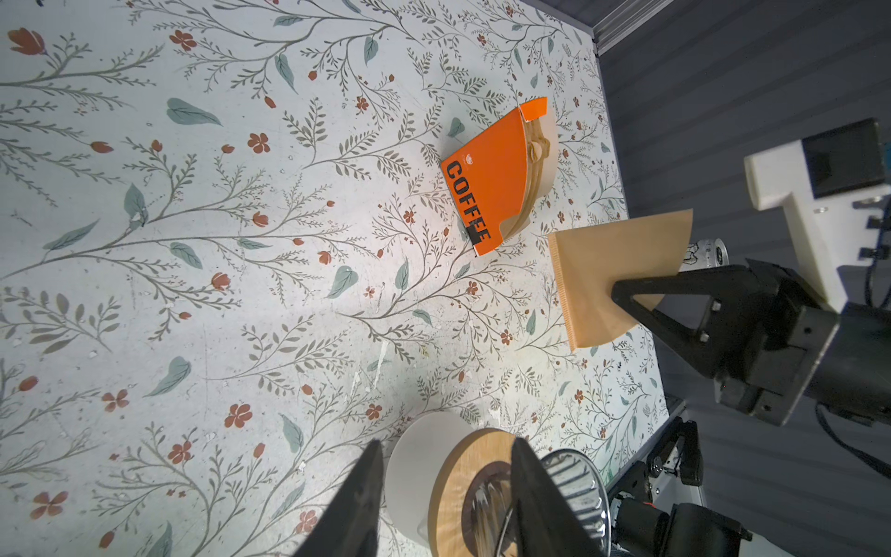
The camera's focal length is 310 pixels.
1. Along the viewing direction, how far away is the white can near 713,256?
I'd estimate 419 mm.
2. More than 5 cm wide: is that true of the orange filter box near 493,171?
yes
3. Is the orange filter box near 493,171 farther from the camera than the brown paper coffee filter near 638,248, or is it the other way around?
My answer is the orange filter box.
